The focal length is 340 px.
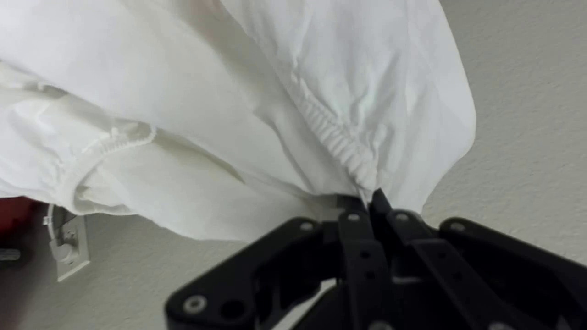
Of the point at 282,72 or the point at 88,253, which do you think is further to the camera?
the point at 88,253

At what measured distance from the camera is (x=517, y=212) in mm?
425

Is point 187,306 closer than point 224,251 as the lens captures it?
Yes

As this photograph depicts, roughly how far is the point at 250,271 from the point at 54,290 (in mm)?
692

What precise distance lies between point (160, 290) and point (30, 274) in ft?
1.006

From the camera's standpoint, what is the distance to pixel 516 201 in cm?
43.1

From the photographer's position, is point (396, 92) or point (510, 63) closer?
point (396, 92)

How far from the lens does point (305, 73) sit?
0.143 meters

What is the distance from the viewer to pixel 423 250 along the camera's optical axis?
100 millimetres

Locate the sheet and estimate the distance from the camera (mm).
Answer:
(247, 106), 152 mm

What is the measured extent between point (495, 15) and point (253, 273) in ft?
2.115

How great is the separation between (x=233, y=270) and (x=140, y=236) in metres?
0.577

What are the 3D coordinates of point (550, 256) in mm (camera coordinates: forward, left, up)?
(104, -78, -28)

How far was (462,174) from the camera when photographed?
18.43 inches

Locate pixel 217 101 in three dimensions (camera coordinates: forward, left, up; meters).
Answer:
(0.152, 0.035, 0.030)

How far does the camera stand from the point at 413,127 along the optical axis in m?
0.157

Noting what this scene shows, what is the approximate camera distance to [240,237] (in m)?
0.163

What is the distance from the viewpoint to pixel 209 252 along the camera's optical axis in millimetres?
539
